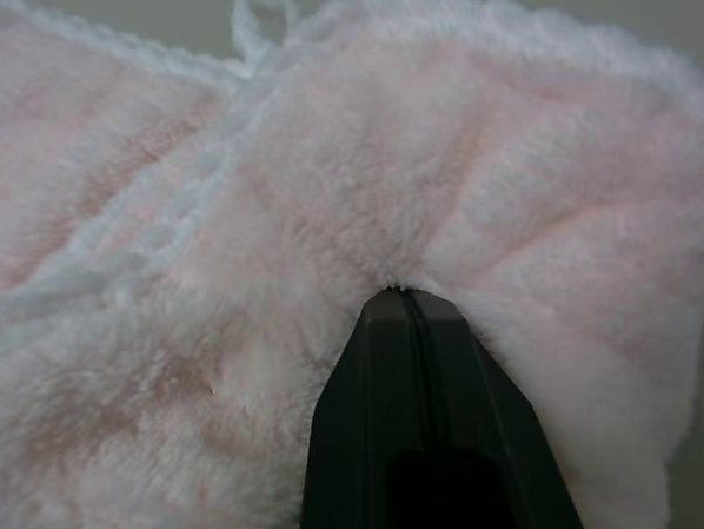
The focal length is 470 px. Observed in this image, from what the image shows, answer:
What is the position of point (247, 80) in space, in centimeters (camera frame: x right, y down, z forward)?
(-2.4, -4.3, 10.7)

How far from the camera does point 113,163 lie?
0.351 ft

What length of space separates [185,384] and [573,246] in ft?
0.234

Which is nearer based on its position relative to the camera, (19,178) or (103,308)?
(103,308)

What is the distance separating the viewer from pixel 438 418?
0.203ft

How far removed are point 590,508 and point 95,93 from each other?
0.470 feet

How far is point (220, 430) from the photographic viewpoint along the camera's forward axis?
7.4 centimetres

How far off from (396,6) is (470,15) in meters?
0.017

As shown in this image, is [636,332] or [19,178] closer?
[636,332]

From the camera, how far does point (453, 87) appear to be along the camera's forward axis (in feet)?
0.315

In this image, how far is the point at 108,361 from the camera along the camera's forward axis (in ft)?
0.242

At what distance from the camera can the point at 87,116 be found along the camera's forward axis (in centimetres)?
11.8

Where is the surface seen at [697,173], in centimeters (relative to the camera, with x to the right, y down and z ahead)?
(6.2, -1.6, 8.3)

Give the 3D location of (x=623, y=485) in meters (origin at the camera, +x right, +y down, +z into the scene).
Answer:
(0.042, 0.034, 0.072)

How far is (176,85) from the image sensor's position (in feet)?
0.382

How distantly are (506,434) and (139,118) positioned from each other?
0.106 m

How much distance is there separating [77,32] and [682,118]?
16.6 cm

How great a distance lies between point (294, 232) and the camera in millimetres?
90

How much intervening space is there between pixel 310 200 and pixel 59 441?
5.8cm

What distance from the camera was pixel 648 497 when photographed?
0.072 m
